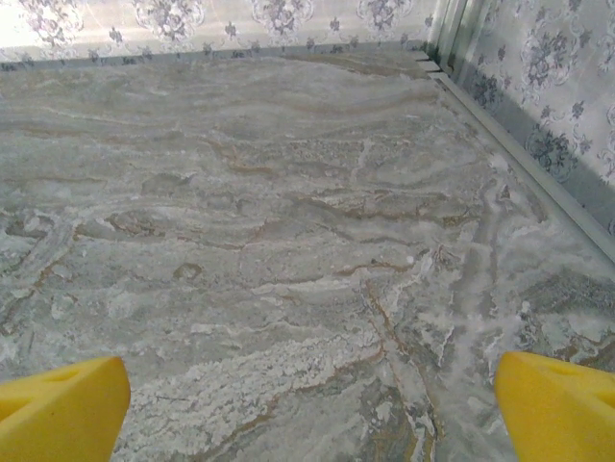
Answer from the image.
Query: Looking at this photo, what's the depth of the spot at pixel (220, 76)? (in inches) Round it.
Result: About 14in.
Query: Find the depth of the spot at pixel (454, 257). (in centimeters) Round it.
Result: The camera is 22cm from the spot at pixel (454, 257).
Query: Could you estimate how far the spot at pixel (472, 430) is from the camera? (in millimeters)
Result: Roughly 155mm.
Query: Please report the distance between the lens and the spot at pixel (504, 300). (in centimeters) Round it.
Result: Depth: 20cm.
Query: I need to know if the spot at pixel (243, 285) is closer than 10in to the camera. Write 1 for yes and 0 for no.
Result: 1
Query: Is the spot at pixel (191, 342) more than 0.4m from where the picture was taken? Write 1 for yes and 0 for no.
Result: 0
